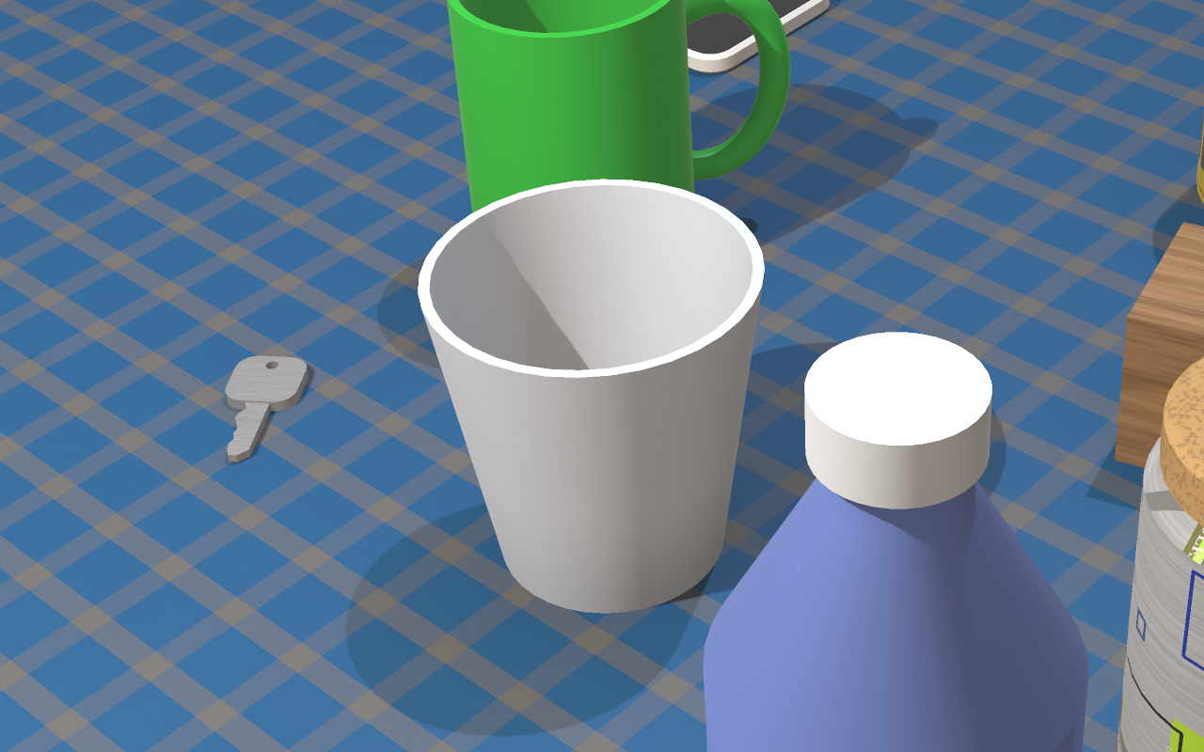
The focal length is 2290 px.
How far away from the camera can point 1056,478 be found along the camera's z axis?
25.81 inches

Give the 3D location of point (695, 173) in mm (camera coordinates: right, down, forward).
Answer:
(31, -66, 752)

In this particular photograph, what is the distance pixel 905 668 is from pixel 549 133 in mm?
347

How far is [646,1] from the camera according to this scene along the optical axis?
2.400ft

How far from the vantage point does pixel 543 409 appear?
56.8 centimetres

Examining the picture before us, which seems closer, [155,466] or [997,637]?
[997,637]

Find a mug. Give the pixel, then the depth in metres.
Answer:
(597, 91), 0.685 metres

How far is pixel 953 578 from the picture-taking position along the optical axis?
1.227ft

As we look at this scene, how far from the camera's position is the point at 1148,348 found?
632 millimetres

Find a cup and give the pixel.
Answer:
[600, 443]

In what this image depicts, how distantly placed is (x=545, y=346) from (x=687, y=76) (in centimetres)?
11.8

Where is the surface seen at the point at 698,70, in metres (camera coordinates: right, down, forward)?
(0.036, -0.114, 0.852)

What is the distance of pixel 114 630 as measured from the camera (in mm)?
631

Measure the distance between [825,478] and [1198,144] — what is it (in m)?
0.47

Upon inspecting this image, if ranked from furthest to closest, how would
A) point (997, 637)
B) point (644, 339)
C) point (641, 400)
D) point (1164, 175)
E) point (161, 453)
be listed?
point (1164, 175) → point (161, 453) → point (644, 339) → point (641, 400) → point (997, 637)

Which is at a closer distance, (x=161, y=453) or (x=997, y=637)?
(x=997, y=637)

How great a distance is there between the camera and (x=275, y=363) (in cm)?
72.0

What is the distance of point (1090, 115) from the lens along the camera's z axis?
2.663 ft

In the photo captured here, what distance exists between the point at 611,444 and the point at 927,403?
21.6 cm
